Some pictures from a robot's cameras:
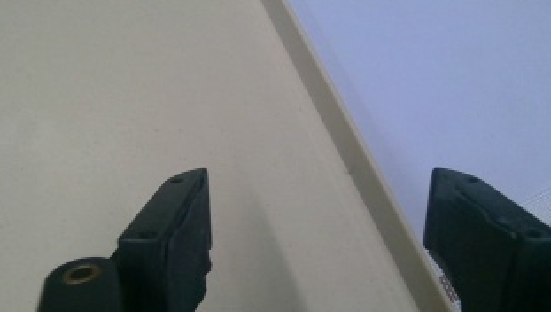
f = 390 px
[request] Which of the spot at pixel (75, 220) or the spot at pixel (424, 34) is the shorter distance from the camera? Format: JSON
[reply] {"answer": "spot at pixel (75, 220)"}
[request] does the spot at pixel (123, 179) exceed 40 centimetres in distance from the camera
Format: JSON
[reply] {"answer": false}
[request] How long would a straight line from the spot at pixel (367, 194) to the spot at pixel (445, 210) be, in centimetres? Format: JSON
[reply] {"answer_cm": 7.9}
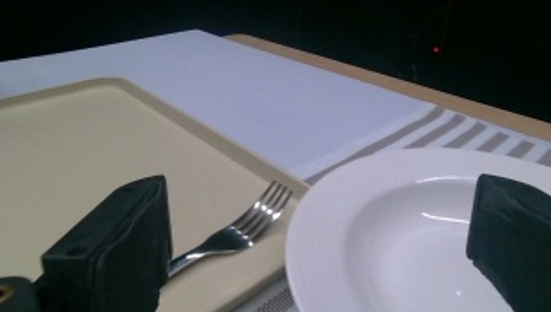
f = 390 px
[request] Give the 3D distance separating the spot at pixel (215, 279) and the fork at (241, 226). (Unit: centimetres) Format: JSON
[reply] {"answer_cm": 4.5}
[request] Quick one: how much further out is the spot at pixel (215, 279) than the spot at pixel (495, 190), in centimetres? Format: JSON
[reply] {"answer_cm": 12.8}
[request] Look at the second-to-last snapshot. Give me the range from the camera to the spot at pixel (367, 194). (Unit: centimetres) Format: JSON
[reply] {"answer_cm": 17.1}
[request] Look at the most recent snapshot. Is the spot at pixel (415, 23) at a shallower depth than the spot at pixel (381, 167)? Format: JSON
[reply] {"answer": false}
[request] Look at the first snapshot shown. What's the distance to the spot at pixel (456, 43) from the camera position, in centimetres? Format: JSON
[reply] {"answer_cm": 22.8}
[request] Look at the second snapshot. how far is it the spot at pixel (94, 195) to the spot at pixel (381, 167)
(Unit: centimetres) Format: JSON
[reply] {"answer_cm": 20.5}
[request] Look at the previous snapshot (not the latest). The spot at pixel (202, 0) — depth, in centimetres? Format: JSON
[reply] {"answer_cm": 21.3}
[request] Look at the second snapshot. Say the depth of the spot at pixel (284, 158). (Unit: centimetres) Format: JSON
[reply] {"answer_cm": 32.8}
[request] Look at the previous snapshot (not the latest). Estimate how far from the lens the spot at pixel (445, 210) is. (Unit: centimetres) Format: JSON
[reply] {"answer_cm": 9.1}
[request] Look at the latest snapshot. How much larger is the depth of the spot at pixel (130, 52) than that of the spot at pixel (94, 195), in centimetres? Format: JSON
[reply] {"answer_cm": 32.4}
